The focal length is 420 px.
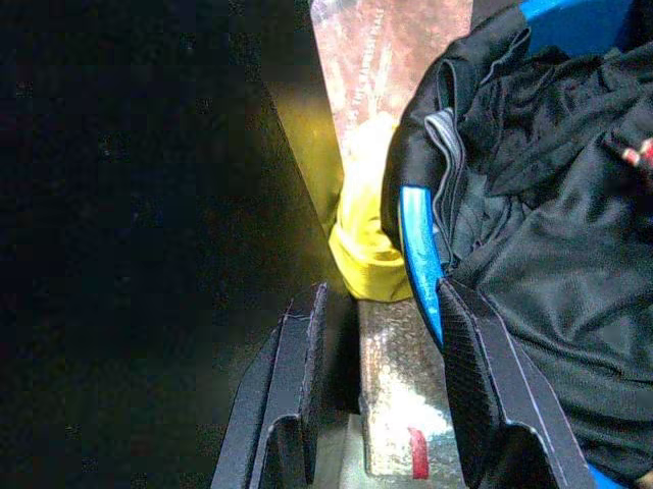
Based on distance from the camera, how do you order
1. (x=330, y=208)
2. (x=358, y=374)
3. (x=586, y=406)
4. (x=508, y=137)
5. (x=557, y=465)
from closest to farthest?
(x=557, y=465), (x=586, y=406), (x=508, y=137), (x=330, y=208), (x=358, y=374)

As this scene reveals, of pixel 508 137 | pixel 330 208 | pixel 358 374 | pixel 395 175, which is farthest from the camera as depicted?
pixel 358 374

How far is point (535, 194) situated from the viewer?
9.68 inches

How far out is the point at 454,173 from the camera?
215mm

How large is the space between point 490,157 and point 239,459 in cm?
21.6

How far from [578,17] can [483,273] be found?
7.26 inches

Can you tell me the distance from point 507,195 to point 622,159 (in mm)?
59

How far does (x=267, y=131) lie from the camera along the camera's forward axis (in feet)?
0.80

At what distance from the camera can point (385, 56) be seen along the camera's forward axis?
87.4 centimetres

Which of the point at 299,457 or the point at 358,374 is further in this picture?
the point at 358,374

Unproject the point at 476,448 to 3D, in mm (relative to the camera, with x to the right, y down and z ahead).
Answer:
(27, 37, 77)

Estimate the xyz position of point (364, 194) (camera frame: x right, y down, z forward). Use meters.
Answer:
(0.038, -0.061, 0.466)

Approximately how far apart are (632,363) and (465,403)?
12.9cm

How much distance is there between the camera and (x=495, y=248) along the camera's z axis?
211mm

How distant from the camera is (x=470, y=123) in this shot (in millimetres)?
212

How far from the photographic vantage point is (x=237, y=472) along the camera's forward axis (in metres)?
0.06

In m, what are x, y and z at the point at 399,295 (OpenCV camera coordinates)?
(0.081, 0.056, 0.495)

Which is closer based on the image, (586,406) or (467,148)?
(586,406)

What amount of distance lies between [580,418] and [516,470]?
5.43 inches

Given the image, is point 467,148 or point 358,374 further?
point 358,374

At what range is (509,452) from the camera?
7.1cm

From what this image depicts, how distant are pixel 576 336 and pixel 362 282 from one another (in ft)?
0.99

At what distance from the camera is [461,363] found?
3.52 inches
